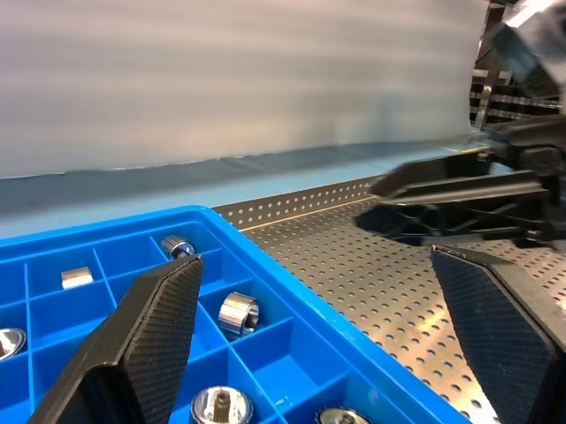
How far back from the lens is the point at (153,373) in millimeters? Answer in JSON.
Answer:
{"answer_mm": 69}
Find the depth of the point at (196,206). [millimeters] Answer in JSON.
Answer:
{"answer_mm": 381}
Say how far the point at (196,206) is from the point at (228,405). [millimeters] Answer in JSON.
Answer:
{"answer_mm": 227}
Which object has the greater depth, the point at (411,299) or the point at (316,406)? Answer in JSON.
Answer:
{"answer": "point at (411,299)"}
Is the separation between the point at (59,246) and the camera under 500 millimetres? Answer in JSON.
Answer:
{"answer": true}
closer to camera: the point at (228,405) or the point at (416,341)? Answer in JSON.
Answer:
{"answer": "point at (228,405)"}
